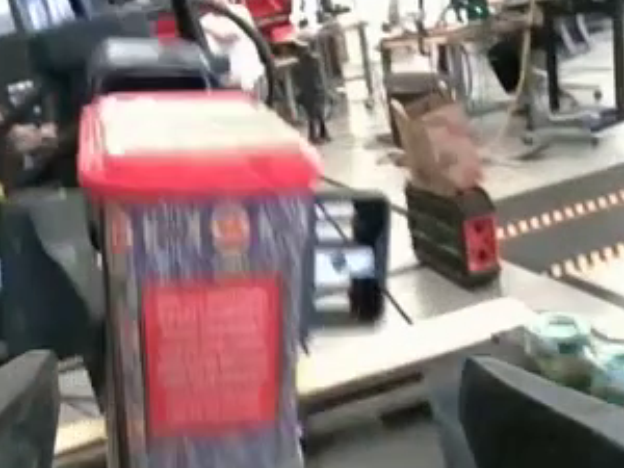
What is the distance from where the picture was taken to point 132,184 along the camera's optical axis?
125 mm

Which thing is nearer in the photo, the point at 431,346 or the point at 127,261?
the point at 127,261

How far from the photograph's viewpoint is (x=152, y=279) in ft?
0.429

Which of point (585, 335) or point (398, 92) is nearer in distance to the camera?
point (585, 335)

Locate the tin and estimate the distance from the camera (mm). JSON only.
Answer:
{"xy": [202, 304], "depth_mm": 135}

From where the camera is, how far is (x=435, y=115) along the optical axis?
2.723 m

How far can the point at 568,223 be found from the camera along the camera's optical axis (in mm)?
3293

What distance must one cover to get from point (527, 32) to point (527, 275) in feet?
7.117

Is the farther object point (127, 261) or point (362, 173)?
point (362, 173)

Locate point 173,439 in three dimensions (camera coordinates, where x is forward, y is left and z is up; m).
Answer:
(0.140, 0.030, -0.044)

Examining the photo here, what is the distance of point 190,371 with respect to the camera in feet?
0.451

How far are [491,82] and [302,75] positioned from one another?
1.310 meters

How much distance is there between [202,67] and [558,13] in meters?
4.625

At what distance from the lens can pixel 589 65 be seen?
500.6cm

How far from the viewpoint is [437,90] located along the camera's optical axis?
298.9 centimetres

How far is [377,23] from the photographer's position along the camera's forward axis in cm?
509.2

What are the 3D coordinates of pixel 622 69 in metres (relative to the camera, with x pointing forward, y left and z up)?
(4.428, -1.825, 0.977)

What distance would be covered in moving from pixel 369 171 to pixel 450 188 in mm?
1360
